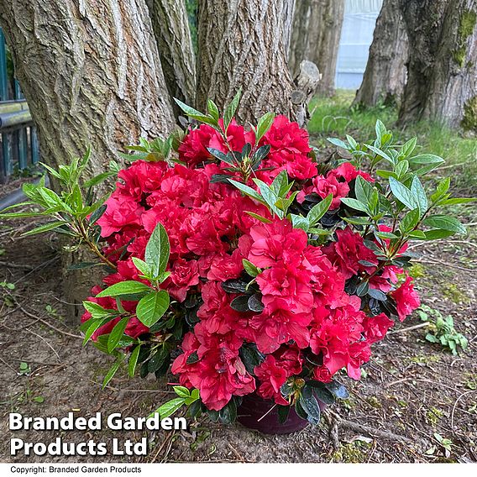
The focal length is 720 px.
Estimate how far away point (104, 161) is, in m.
1.580
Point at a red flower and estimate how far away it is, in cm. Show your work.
Position in the image: (276, 243)
Opposite edges: (250, 248), (306, 238)
Apparent size = √((306 − 250)² + (248 − 238)²) = 57 px
Physical size ≈ 8.2 cm
Depth = focal length × physical size / apparent size = 720 × 8.2 / 57 = 103.6 cm
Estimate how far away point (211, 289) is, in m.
1.099
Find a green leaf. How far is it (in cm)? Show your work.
Position in the image: (157, 251)
Opposite edges: (154, 278), (159, 223)
Apparent size = √((159 − 154)² + (278 − 223)²) = 55 px
Physical size ≈ 8.1 cm
Depth = focal length × physical size / apparent size = 720 × 8.1 / 55 = 106.0 cm
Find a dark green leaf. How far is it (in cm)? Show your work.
Position in the image: (124, 289)
Opposite edges: (96, 295), (147, 285)
Apparent size = √((147 − 96)² + (295 − 285)²) = 52 px
Physical size ≈ 7.4 cm
Depth = focal length × physical size / apparent size = 720 × 7.4 / 52 = 102.5 cm
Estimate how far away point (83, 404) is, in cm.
144.6
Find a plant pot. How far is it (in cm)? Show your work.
Position in the image: (268, 417)
Opposite edges: (237, 409), (307, 425)
Apparent size = √((307 − 237)² + (425 − 409)²) = 72 px
Physical size ≈ 13.1 cm
Depth = focal length × physical size / apparent size = 720 × 13.1 / 72 = 131.0 cm
